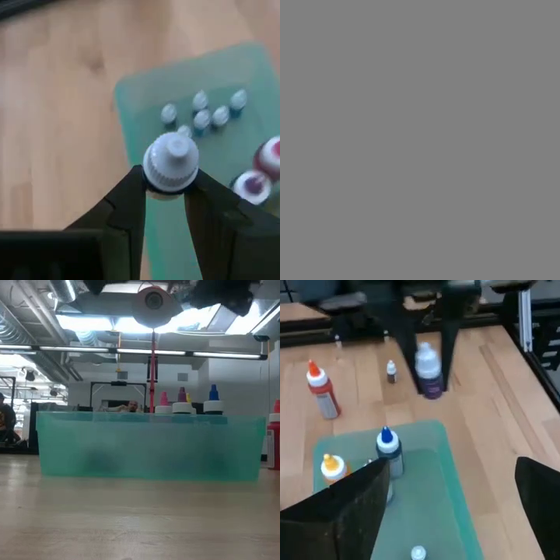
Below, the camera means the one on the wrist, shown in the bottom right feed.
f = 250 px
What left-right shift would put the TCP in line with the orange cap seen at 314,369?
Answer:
left: 18.7 cm
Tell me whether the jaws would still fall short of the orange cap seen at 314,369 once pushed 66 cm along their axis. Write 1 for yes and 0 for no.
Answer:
0
